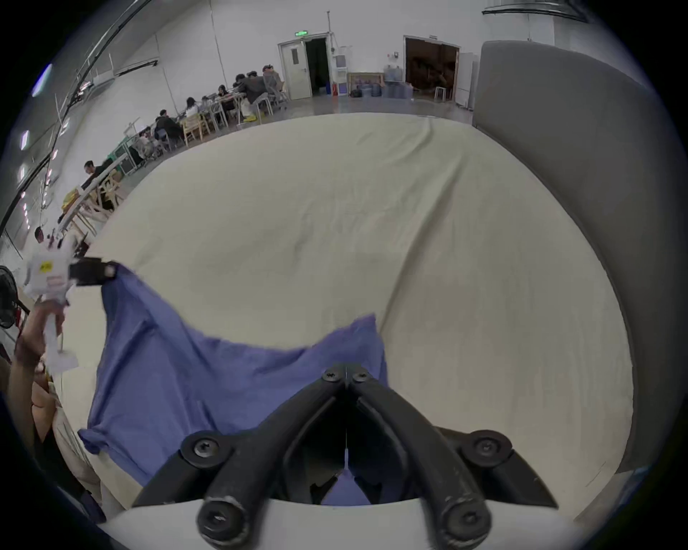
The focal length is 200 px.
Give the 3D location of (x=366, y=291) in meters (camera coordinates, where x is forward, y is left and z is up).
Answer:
(0.234, -0.027, -0.019)

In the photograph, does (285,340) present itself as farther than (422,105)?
No

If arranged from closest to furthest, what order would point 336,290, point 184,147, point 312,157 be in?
point 336,290 < point 312,157 < point 184,147

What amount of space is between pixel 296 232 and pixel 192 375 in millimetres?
248

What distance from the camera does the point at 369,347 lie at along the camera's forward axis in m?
0.19

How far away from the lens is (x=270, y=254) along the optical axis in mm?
279

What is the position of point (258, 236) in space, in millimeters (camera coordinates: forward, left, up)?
(304, 136, 62)

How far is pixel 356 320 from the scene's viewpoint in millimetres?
211

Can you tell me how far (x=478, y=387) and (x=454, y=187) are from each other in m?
0.36

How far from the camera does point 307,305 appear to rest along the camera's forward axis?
0.750ft

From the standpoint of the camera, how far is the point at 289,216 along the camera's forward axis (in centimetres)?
32.4

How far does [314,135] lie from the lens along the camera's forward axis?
1.909 ft

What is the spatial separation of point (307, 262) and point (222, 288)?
128 millimetres

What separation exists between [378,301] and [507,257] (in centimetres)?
22.0

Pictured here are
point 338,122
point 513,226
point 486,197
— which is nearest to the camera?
point 513,226

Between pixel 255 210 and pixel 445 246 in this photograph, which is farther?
pixel 255 210

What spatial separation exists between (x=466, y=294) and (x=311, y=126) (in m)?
0.81

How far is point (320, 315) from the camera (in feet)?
0.72

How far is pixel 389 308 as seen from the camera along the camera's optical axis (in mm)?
219

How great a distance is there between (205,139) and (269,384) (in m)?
5.32

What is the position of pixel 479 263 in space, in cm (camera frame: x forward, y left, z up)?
(24.3, -18.9, 1.6)

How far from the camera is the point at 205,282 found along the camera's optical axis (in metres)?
0.26
